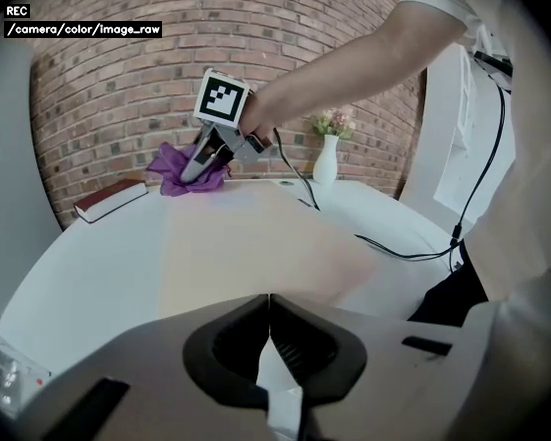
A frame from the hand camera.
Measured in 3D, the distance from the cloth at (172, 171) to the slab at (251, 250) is twenty-one centimetres.
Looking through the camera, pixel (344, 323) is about six centimetres away.
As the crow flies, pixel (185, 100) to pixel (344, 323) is sixty-eight centimetres.
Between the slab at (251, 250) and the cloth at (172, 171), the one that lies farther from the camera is the cloth.
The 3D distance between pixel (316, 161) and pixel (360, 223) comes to thirty-eight centimetres.
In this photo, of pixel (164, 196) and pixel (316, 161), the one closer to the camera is pixel (164, 196).
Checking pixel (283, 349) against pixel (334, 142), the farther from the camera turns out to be pixel (334, 142).
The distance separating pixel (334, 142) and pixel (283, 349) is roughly sixty-nine centimetres.
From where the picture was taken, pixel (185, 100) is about thirty-nine centimetres away.
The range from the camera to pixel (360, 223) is thirty-seven centimetres.
